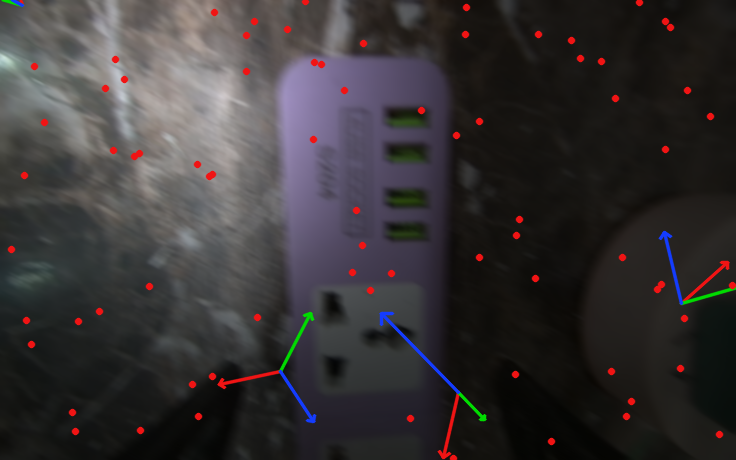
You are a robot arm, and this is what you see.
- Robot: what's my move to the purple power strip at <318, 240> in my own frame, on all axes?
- left: 1.4 cm, up: 5.0 cm, forward: 0.5 cm
